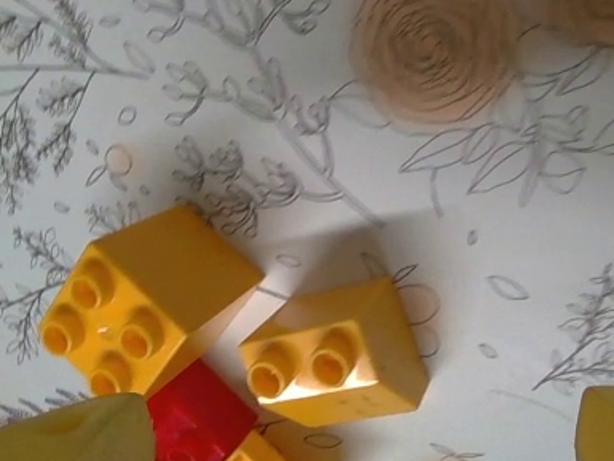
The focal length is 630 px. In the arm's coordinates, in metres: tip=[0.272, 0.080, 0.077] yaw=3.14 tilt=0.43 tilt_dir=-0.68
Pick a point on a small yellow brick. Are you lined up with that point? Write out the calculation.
Small yellow brick: at (334, 354)
Spot straight below the gripper: (451, 279)
Offset right in the image ≈ -0.018 m
Offset up in the image ≈ -0.008 m
Image right, in the arm's axes = (cos(yaw), sin(yaw)) = (cos(3.14), sin(3.14)) = (-1.000, 0.002)
Image up, in the arm's axes = (-sin(yaw), cos(yaw)) = (-0.002, -1.000)
Move = offset right × image right + offset up × image up = -0.018 × (-1.000, 0.002) + (-0.008) × (-0.002, -1.000) = (0.018, 0.008) m
New position = tip + move = (0.272, 0.080) + (0.018, 0.008) = (0.290, 0.088) m
Length of the move = √(0.018² + 0.008²) = 0.01970 m
Lined up (within 0.02 m)? 0.01970 < 0.02, so yes
